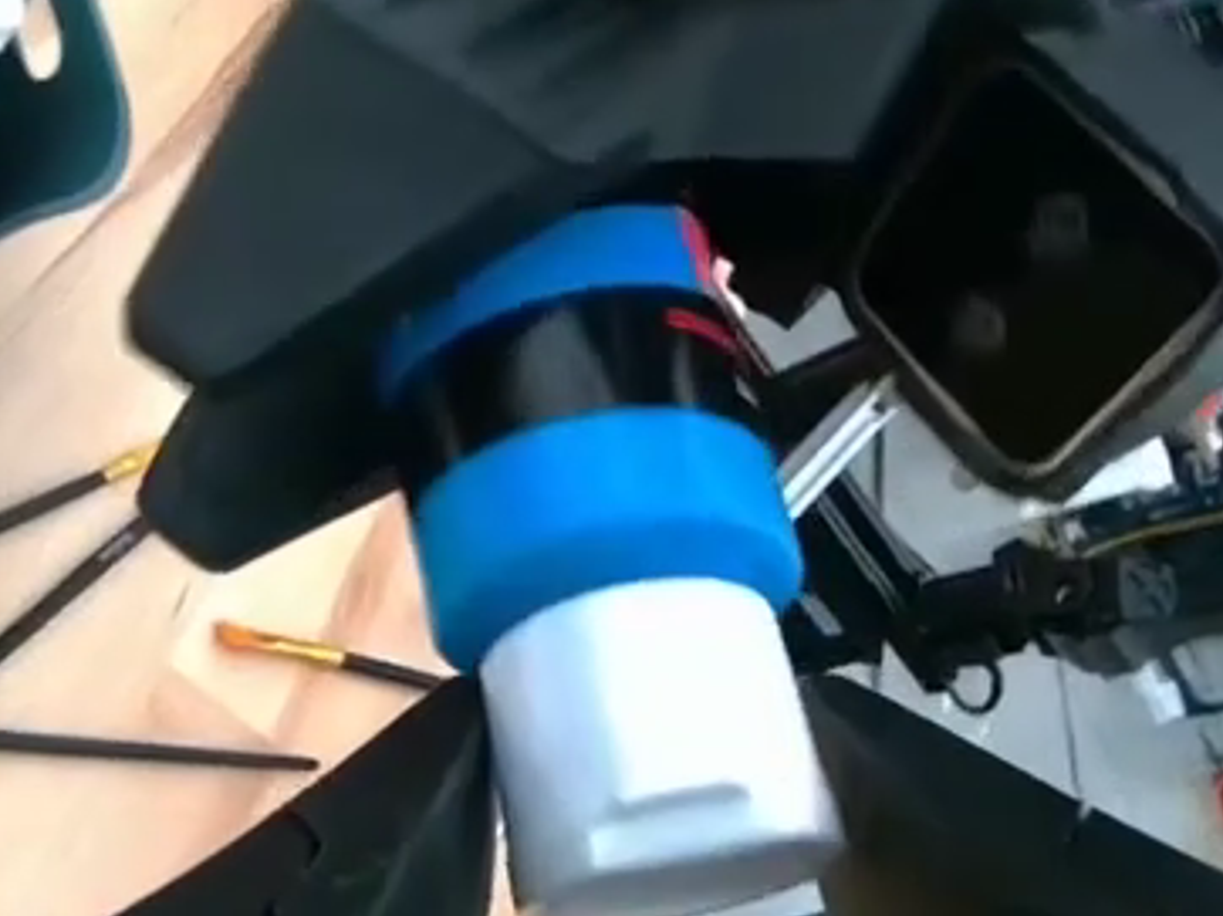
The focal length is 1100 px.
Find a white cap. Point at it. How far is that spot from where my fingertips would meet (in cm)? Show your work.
Where the fingertips would meet: at (658, 731), depth ≈ 11.0 cm
White cap: at (657, 745), depth ≈ 8.7 cm
Ahead = object depth - fingertip depth = 8.7 - 11.0 = -2.3 cm
Right of the fingertips ≈ -0.2 cm
Down from the fingertips ≈ -0.3 cm
Total distance = sqrt(ahead^2 + right^2 + down^2) = sqrt((-2.3)^2 + (-0.2)^2 + (-0.3)^2) = 2.3 cm
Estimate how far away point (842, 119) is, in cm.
11.1
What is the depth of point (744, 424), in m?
0.102
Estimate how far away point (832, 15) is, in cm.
10.3
